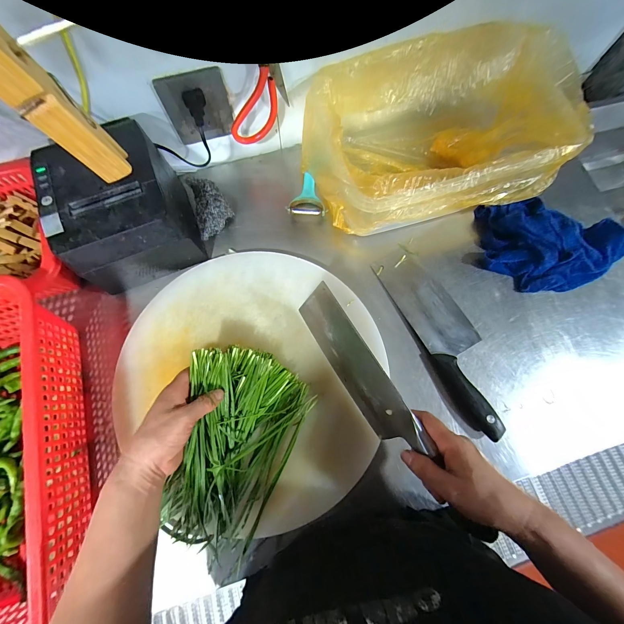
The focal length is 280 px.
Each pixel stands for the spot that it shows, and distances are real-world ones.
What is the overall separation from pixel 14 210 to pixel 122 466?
41.8 centimetres

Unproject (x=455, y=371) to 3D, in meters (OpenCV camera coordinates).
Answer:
(0.198, 0.082, 0.384)

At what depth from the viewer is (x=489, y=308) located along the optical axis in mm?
420

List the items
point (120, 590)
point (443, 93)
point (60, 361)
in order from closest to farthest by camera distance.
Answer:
point (120, 590) → point (60, 361) → point (443, 93)

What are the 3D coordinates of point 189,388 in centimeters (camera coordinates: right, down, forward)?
(-14.1, 8.9, 32.1)

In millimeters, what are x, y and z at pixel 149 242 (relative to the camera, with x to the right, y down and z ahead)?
(-207, -88, 355)

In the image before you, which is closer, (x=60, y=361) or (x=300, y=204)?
(x=60, y=361)

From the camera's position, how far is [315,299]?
355 mm

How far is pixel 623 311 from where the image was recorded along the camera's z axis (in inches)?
16.77

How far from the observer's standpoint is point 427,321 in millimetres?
413

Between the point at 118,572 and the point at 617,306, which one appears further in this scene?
the point at 617,306

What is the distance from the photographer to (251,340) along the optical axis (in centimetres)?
39.2

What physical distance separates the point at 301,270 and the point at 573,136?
39.5 cm

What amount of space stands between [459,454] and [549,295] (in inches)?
12.56

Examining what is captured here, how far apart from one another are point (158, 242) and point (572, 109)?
572mm

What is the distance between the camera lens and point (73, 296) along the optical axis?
43.0 centimetres

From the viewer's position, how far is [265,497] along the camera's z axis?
1.130 ft

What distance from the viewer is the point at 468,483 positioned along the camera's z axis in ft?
0.824

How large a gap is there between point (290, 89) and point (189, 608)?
82.8 cm

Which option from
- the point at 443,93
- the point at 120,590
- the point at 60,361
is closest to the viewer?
the point at 120,590

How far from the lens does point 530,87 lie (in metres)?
0.405

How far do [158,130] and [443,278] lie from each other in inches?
19.12

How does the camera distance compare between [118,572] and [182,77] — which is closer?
[118,572]
